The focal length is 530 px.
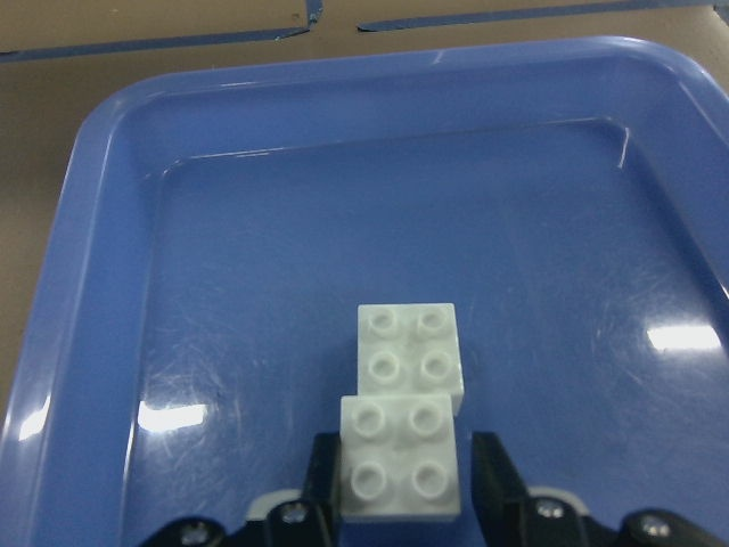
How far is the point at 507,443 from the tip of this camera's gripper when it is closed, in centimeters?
3.5

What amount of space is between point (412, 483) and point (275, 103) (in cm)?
17.0

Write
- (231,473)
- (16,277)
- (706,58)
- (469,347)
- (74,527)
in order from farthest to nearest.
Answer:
(706,58) → (16,277) → (469,347) → (231,473) → (74,527)

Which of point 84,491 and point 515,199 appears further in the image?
point 515,199

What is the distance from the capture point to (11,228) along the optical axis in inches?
8.90

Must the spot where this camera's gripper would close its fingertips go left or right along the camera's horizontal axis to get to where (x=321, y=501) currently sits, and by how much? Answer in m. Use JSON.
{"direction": "left", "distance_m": 0.022}

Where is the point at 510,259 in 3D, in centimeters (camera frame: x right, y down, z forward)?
(5.7, -0.6, 21.1)

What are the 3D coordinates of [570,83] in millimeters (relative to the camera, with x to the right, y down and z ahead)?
(94, -88, 244)

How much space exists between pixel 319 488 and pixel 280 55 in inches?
9.61

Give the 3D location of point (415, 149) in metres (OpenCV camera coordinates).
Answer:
(0.023, -0.058, 0.247)

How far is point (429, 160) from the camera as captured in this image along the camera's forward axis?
243mm

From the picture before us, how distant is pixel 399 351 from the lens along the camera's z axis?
16.7 centimetres

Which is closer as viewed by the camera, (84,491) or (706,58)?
(84,491)

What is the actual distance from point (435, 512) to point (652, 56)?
216 mm

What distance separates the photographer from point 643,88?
0.787ft

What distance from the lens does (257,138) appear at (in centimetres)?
24.3

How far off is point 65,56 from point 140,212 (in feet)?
0.479

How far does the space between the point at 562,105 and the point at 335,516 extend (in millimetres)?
210

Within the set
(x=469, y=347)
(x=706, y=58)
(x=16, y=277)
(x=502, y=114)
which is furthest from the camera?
(x=706, y=58)

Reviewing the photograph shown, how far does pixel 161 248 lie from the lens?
21.7cm

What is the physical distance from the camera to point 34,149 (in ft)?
0.831

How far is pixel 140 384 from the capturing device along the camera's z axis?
7.22 inches

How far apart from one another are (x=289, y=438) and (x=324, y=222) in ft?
0.298

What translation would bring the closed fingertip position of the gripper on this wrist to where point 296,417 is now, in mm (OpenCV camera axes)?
(-35, -10, 16)

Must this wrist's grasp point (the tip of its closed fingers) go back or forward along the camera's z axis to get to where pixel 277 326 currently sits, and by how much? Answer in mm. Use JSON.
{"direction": "forward", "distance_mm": 36}

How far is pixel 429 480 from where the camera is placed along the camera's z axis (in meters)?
0.141
